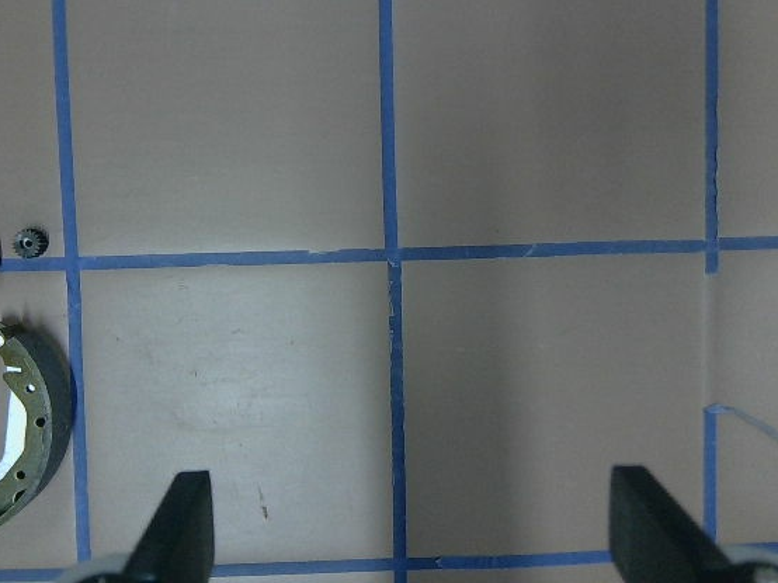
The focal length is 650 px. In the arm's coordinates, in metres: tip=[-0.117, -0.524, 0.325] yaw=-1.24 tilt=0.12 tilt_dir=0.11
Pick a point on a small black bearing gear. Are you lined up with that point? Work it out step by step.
Small black bearing gear: pixel (30, 245)
Where the gripper would land: (365, 326)
Error right in the picture ~ -0.247 m
Error up in the picture ~ 0.067 m
Picture right, in the arm's axes = (cos(yaw), sin(yaw)) = (cos(-1.24), sin(-1.24)) = (0.325, -0.946)
Picture up, in the arm's axes = (-sin(yaw), cos(yaw)) = (0.946, 0.325)
Move = error right * picture right + error up * picture up = -0.247 * (0.325, -0.946) + 0.067 * (0.946, 0.325) = (-0.017, 0.255) m
New position = tip + move = (-0.117, -0.524) + (-0.017, 0.255) = (-0.134, -0.269) m
Length of the move = sqrt((-0.017)**2 + 0.255**2) = 0.256 m
Lined up (within 0.02 m)? 0.256 >= 0.02, so no
